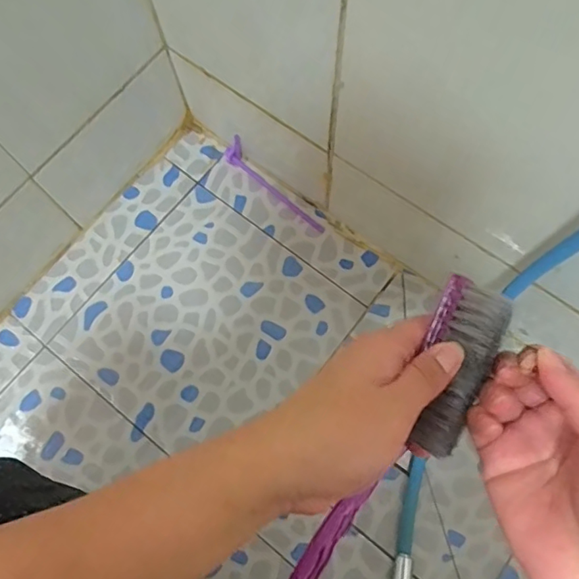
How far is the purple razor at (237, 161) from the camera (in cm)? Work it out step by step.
Opposite edges: (234, 137), (323, 233)
Real size across the view ≈ 18.0 cm
Size in pixels = √((323 − 234)² + (233 − 137)²) = 131 px
Focal length ≈ 520 px
Depth = focal length × real size / size in pixels = 520 × 18.0 / 131 = 71.5 cm
